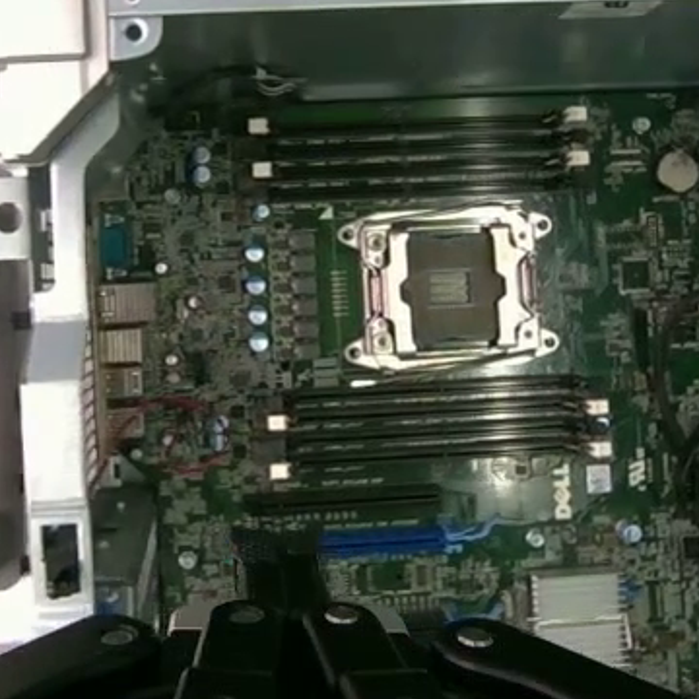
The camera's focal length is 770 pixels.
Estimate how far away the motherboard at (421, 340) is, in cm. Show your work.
Real size ≈ 25.0 cm
Edges: (417, 101), (426, 631)
Apparent size = √((426 − 417)² + (631 − 101)²) = 530 px
Distance = focal length × real size / apparent size = 770 × 25.0 / 530 = 36.3 cm
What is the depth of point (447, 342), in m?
0.36
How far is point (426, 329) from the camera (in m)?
0.36
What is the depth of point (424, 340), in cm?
35.9
